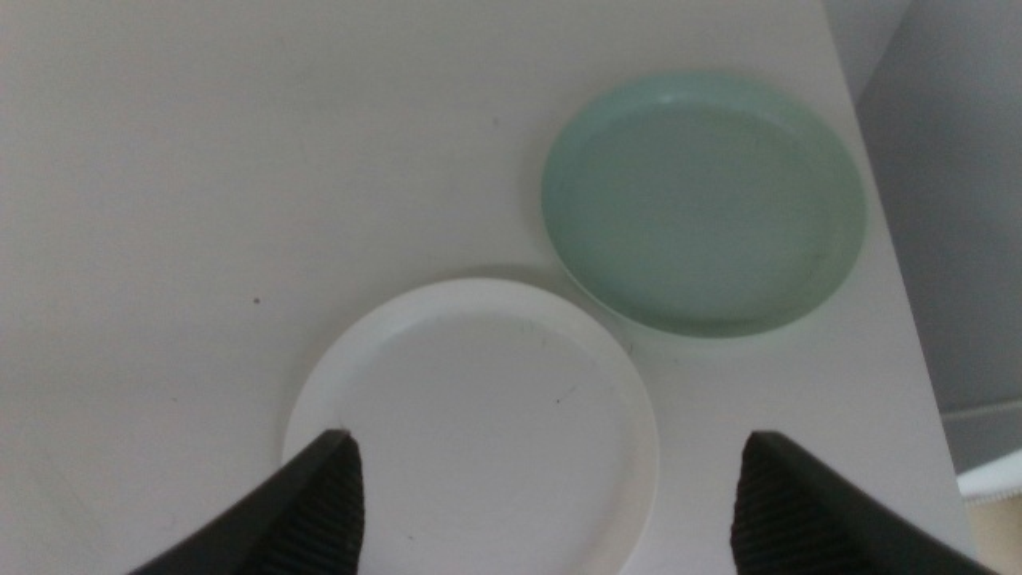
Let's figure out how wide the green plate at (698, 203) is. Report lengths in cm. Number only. 19
